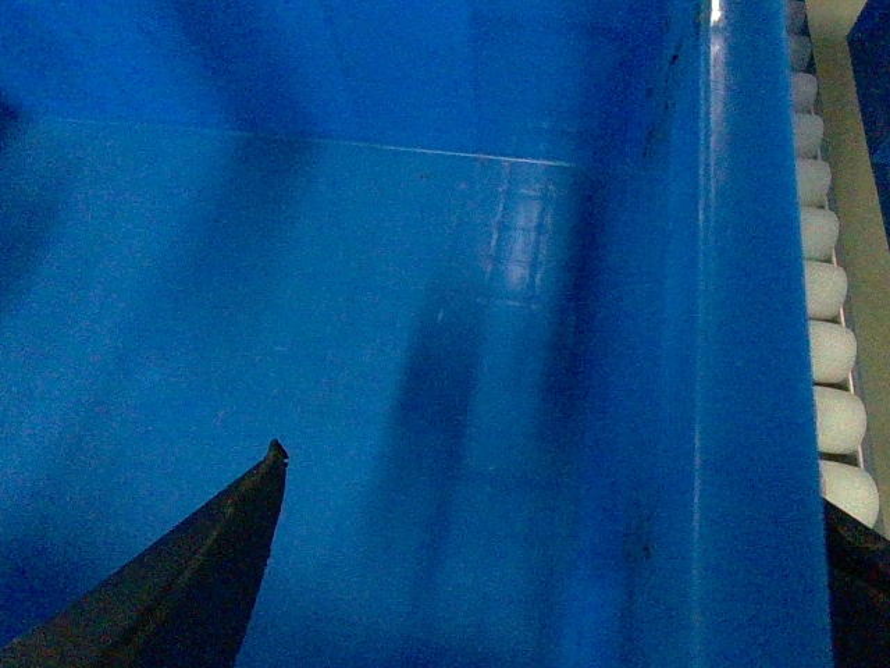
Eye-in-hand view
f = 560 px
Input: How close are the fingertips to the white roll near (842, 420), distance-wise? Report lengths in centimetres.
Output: 21.7 centimeters
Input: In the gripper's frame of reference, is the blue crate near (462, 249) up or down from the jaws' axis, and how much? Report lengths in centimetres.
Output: down: 2.3 centimeters
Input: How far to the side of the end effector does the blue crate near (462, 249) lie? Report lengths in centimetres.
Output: left: 0.8 centimeters
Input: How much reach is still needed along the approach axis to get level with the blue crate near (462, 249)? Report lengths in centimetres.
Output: 17.5 centimeters
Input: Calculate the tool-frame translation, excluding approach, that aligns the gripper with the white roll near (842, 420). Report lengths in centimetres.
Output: right: 16.0 centimeters, down: 8.1 centimeters
